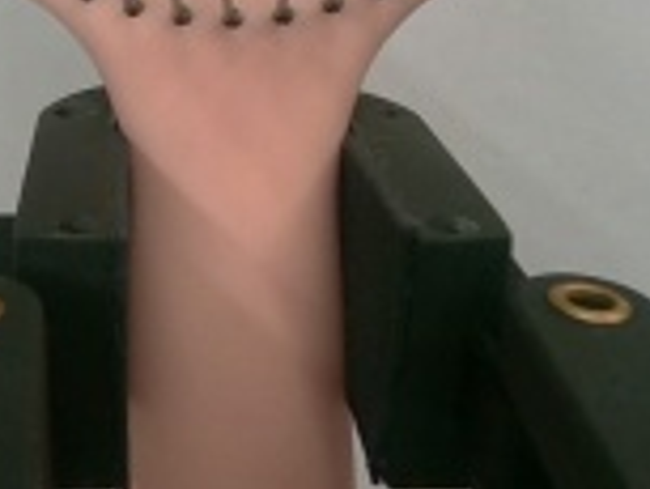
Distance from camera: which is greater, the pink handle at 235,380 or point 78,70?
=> point 78,70
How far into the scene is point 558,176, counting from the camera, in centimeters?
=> 18.3cm
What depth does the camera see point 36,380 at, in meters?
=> 0.064m
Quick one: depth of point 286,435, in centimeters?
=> 9.4cm
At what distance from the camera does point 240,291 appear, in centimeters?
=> 9.3cm
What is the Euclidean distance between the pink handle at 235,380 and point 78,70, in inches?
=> 4.3in
